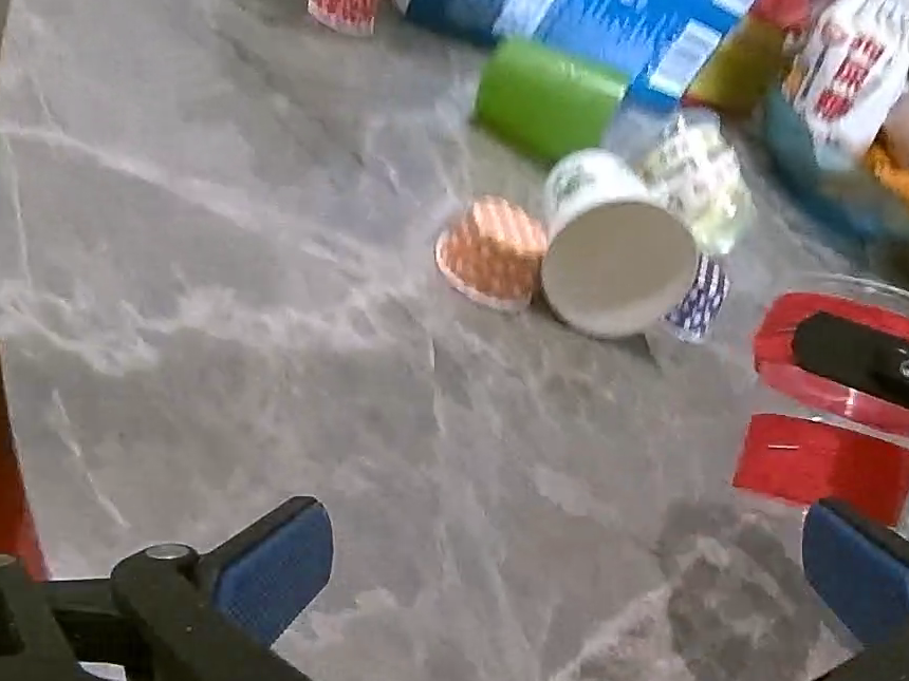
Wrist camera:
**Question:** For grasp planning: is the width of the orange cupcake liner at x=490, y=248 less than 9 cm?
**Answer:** yes

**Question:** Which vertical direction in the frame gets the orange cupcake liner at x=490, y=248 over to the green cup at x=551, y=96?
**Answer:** up

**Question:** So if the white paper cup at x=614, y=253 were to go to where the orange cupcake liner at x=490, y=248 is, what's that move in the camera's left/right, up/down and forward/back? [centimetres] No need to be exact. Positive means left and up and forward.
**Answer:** [5, 0, -2]

